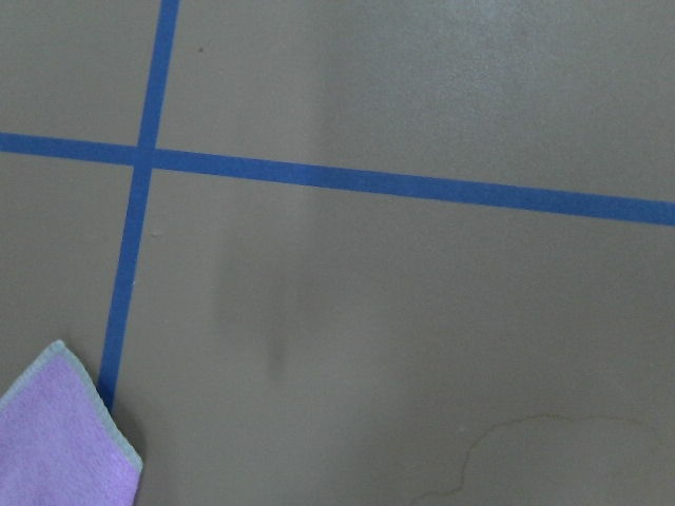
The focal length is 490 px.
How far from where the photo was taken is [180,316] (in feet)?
0.782

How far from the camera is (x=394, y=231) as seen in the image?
226 mm

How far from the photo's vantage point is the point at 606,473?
20.6cm

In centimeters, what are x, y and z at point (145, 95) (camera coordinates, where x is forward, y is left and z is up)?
(24.8, 9.9, 8.0)

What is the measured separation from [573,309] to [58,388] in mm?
246

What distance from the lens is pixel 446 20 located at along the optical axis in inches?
8.97

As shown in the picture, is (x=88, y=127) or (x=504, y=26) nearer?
(x=504, y=26)

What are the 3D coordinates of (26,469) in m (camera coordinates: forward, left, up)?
(0.238, 0.153, -0.107)

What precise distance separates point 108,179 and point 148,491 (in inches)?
6.13

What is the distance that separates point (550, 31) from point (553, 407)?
168 mm

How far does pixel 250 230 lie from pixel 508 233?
0.394 feet

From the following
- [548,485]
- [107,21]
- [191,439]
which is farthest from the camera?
[107,21]

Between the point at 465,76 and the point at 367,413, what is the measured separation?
0.161 m

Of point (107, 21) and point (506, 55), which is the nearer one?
point (506, 55)

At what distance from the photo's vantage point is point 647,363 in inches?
8.13

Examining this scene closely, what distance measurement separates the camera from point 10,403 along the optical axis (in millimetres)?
246

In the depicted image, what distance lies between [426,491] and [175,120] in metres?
0.213

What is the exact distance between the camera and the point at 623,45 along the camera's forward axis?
21.6cm

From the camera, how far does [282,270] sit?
0.762ft

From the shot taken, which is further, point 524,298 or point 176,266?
point 176,266

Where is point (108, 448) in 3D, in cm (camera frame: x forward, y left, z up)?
(22.6, 10.7, -9.2)

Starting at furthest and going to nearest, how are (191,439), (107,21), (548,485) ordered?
(107,21) > (191,439) > (548,485)

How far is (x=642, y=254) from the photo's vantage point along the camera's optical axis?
8.24 inches
